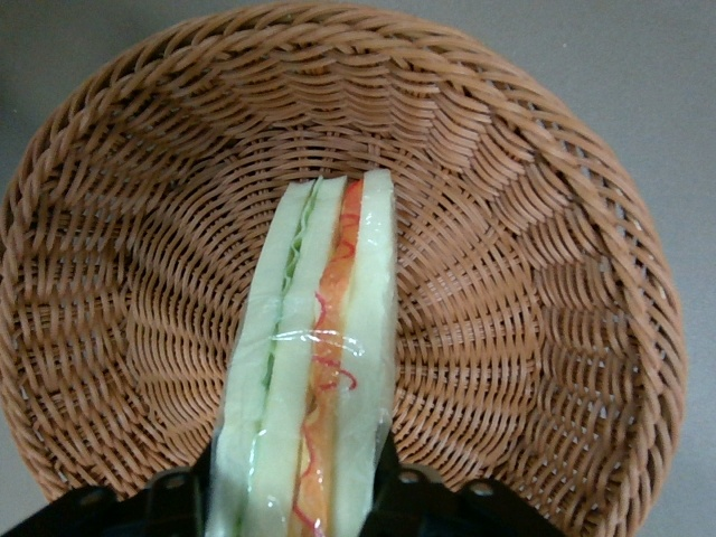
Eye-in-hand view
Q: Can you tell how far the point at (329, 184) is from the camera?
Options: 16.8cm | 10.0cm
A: 16.8cm
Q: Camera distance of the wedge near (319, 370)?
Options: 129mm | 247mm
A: 129mm
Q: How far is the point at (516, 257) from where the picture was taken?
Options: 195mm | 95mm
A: 195mm
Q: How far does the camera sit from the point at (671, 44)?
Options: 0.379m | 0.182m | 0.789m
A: 0.182m
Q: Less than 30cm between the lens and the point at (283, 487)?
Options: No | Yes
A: Yes
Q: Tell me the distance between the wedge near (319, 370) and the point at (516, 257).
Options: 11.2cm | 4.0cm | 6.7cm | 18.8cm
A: 11.2cm
